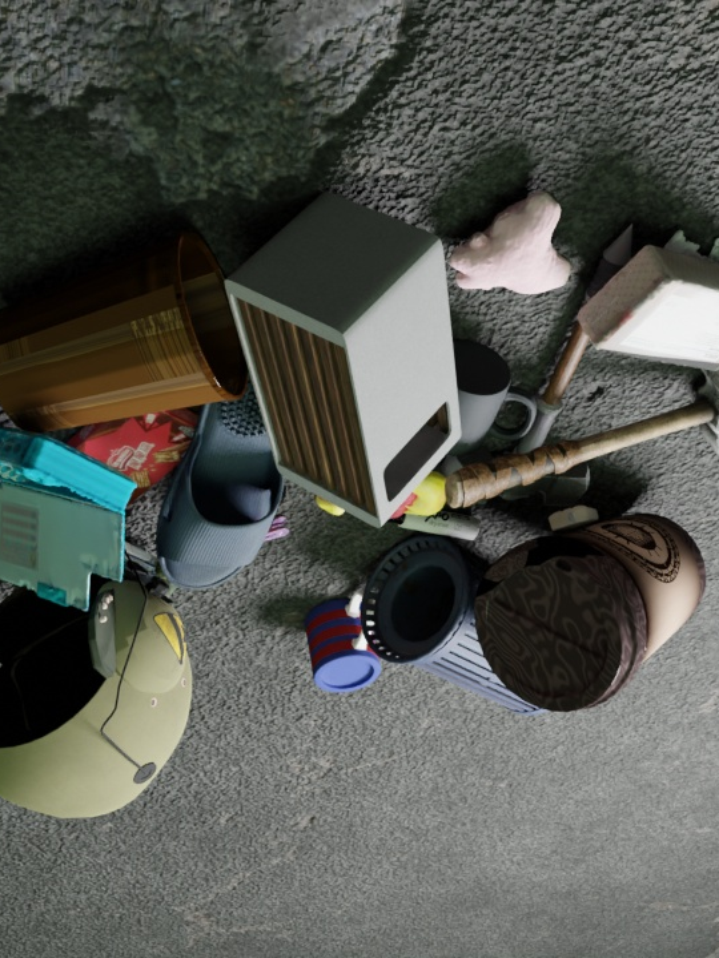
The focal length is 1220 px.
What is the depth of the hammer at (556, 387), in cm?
111.6
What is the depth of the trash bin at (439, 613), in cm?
134.0
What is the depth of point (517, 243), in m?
0.96
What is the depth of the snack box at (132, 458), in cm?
110.1
